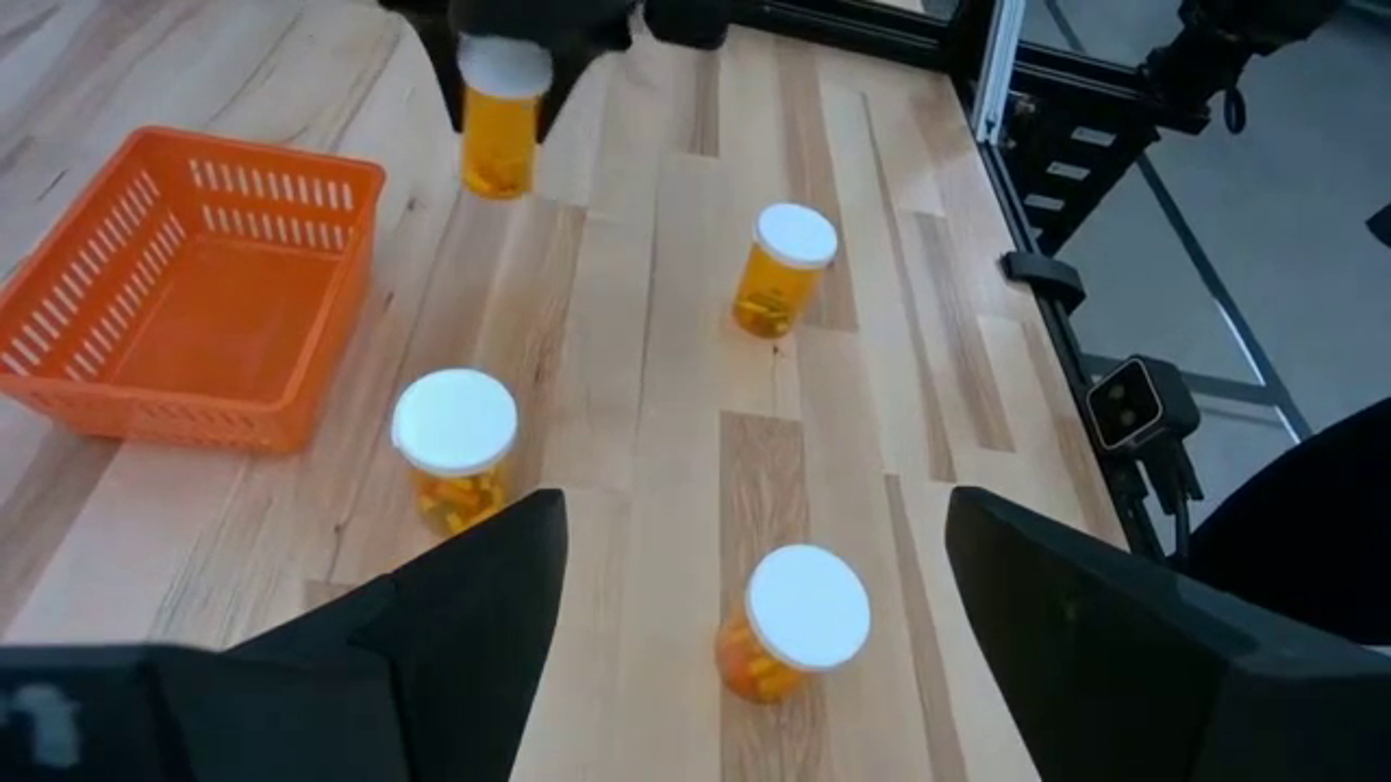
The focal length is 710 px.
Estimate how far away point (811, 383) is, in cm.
40.4
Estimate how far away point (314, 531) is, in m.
0.292
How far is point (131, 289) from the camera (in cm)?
32.0
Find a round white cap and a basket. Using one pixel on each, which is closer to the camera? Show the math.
Round white cap: pixel (794, 231), depth ~ 37.6 cm
Basket: pixel (181, 300), depth ~ 34.0 cm
Depths: 34.0 < 37.6
Answer: basket
